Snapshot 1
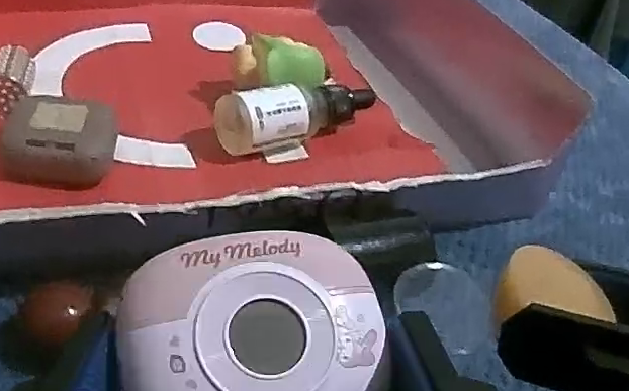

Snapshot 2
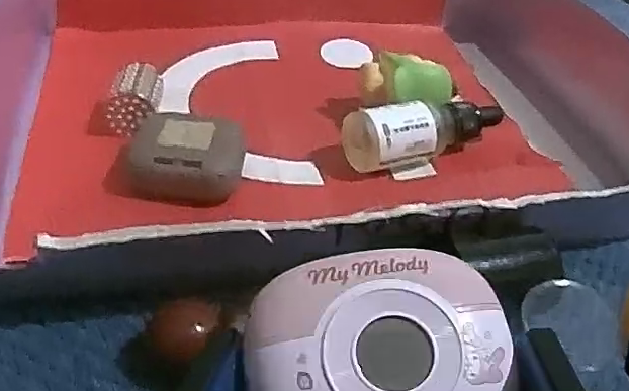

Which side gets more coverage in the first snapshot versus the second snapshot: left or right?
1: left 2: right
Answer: 2
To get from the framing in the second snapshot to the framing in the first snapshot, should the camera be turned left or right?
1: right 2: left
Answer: 1
